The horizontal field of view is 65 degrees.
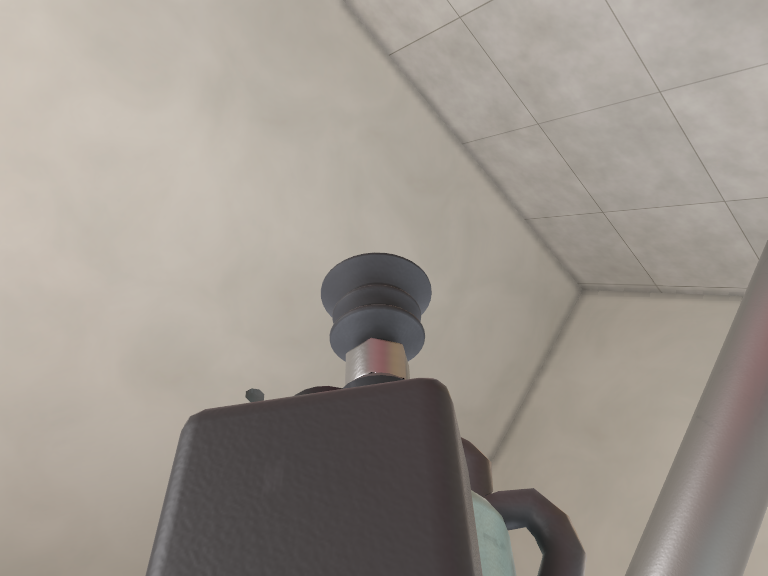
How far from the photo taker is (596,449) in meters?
2.225

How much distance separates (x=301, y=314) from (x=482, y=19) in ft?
3.585

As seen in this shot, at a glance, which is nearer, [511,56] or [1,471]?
[1,471]

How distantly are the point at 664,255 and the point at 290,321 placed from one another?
55.85 inches

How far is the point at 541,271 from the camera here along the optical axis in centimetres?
266.6

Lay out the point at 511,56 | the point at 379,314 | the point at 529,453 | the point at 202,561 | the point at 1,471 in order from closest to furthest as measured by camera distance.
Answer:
the point at 202,561
the point at 379,314
the point at 1,471
the point at 511,56
the point at 529,453

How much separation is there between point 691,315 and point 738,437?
2.360 meters

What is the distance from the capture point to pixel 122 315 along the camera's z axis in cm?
172.8

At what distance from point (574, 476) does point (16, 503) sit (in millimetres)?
1793

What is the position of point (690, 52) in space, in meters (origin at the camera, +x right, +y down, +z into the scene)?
(0.784, -0.602, 1.537)

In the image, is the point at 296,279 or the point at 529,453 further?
the point at 529,453

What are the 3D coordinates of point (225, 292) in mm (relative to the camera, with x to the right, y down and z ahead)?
(-498, 14, 1890)

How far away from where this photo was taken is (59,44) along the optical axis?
1.622 metres

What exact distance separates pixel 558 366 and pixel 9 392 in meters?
2.030

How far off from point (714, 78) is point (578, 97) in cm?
40.0

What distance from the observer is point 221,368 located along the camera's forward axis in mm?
1890

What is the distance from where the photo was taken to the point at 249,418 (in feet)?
0.220

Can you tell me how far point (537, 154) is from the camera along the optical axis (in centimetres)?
219.6

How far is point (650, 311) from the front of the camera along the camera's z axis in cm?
246.6

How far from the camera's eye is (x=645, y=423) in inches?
84.91

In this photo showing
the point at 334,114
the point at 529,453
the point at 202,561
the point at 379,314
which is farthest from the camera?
the point at 529,453

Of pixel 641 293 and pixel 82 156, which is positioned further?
pixel 641 293

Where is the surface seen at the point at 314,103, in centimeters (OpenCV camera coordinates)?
(-23.6, -62.6, 203.9)
